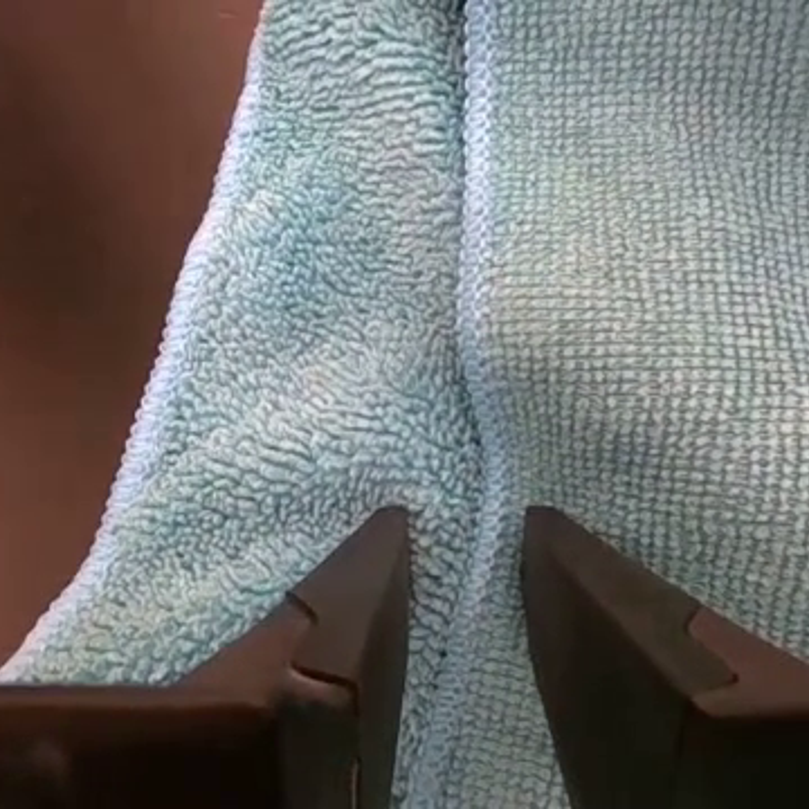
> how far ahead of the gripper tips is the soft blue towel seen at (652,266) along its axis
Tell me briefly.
0.7 in ahead.
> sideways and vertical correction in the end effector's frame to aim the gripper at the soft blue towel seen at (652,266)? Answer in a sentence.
Move the gripper 1.1 in to the right and 1.5 in up.
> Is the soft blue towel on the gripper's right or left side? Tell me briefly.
From what I can see, right.
